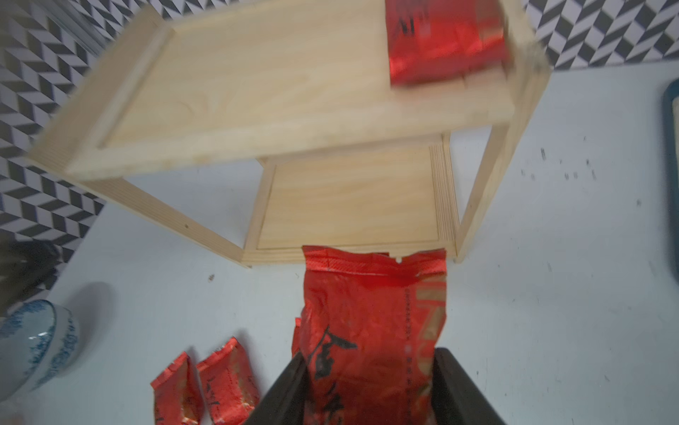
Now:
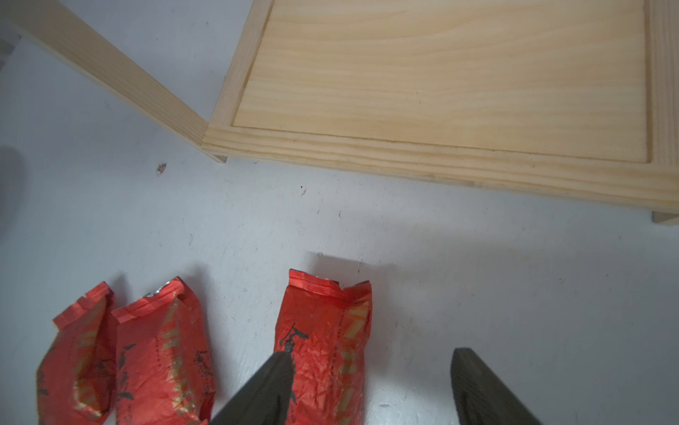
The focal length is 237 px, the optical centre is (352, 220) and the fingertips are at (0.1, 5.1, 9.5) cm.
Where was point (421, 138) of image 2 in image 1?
[350, 242]
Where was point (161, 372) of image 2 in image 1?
[233, 386]
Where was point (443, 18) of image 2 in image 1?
[353, 183]
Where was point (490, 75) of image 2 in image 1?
[375, 208]
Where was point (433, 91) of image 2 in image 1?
[353, 218]
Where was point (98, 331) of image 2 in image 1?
[187, 378]
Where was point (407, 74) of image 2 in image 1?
[341, 211]
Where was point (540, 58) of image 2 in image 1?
[394, 198]
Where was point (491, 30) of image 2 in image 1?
[373, 187]
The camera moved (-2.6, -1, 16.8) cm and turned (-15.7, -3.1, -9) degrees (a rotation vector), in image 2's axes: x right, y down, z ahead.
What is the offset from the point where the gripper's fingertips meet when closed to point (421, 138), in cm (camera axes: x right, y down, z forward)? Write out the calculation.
Match in image 1: (350, 242)
Lens distortion: small
With the camera's turn undone = (350, 242) rotated by (15.7, 3.1, 9) degrees = (365, 177)
Parallax in x = 365 - 421 = -56 px
Pixels from centre = 365 - 352 = 13 px
Depth = (focal length * move right - pixels from centre * move ahead) / parallax = (237 * (-2.6) - 13 * 16.8) / (-56) = (-616.2 - 218.4) / (-56) = -834.6 / (-56) = 14.9 cm
Right of the camera ~ 4.3 cm
Down from the camera ~ -4.8 cm
Offset = (right, down, depth) - fingertips = (4.3, -4.8, 14.9) - (0.1, 5.1, 9.5) = (4.2, -9.9, 5.4) cm
Would closing now pinch that exact spot? no
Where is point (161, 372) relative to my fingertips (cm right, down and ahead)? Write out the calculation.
Match in image 1: (233, 386)
Lens distortion: small, but non-square pixels can throw off triangulation
Depth ~ 14.1 cm
Right of the camera ~ -11.5 cm
Down from the camera ~ 8.4 cm
Offset = (right, down, depth) - fingertips = (-11.5, 8.4, 14.1) - (0.1, 5.1, 9.5) = (-11.6, 3.3, 4.6) cm
Would closing now pinch that exact spot? no
